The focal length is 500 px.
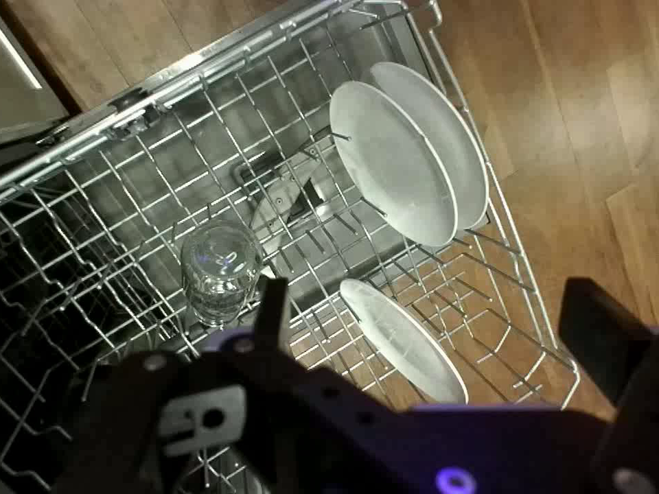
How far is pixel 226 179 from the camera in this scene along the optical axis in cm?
59.6

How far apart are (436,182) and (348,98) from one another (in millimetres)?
136

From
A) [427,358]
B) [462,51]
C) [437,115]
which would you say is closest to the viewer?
[437,115]

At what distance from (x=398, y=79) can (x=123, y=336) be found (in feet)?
1.462

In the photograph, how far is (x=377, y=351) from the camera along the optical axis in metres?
0.741

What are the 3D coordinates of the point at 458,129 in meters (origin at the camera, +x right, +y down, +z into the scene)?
(0.116, -0.107, 0.454)

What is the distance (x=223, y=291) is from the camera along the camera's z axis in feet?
1.534

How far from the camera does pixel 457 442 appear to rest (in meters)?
0.084

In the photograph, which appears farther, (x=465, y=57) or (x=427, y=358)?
(x=465, y=57)

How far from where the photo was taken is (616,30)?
1.270 m

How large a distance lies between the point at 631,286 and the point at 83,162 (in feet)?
4.968

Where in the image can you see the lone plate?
(403, 342)

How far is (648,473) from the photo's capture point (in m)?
0.070

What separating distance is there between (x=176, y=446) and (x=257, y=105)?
516mm

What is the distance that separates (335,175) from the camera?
648 mm

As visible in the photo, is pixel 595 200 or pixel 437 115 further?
pixel 595 200

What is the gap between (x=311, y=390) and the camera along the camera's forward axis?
9.2cm

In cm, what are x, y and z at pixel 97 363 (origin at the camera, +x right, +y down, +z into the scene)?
(-28.6, 14.4, 62.4)
